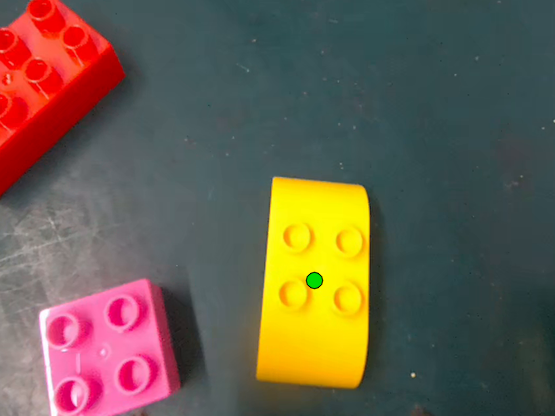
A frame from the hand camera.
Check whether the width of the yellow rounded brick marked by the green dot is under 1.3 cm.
No.
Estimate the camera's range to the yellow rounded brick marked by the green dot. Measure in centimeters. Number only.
13.3
